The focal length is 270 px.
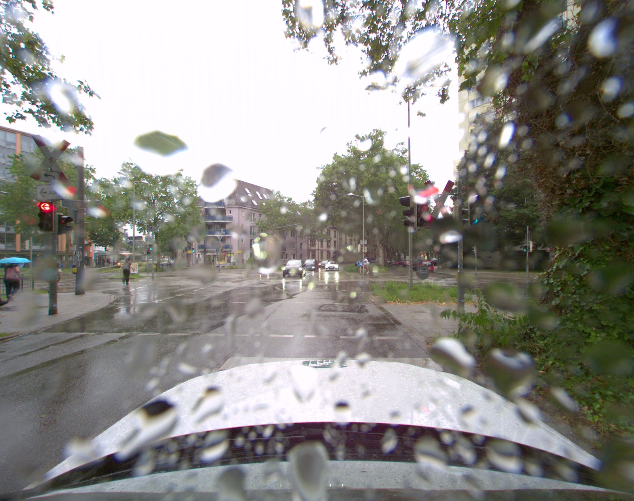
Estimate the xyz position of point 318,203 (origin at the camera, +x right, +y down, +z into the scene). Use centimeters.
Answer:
(17, -607, 3574)

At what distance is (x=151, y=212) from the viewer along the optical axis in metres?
34.3

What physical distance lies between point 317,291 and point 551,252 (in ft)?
139

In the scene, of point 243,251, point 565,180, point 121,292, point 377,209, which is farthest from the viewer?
point 243,251

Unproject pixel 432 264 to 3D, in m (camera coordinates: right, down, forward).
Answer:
(14.62, 1.80, 34.22)

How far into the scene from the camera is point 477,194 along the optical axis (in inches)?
271

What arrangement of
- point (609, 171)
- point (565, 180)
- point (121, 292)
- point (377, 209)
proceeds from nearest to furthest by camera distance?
point (121, 292)
point (609, 171)
point (565, 180)
point (377, 209)

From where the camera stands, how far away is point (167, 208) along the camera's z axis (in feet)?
115

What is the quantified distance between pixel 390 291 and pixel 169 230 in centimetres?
3329

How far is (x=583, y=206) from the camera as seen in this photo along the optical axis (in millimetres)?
23221

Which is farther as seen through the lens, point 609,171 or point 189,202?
point 189,202

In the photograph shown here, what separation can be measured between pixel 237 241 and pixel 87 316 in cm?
4702

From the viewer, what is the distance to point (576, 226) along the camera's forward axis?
24.0 metres

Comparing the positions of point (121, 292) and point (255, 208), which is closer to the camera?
point (121, 292)

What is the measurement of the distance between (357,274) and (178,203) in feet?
87.4

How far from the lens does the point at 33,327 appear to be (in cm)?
639

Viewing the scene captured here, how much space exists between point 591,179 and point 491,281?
28.0 meters

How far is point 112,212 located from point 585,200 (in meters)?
48.3

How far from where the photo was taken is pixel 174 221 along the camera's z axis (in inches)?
1513

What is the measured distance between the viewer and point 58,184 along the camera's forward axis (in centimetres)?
770

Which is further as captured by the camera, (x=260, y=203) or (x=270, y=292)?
(x=260, y=203)

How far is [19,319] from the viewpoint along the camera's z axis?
7336 mm

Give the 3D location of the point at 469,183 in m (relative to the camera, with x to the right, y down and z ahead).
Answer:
(3.77, -1.64, 6.74)
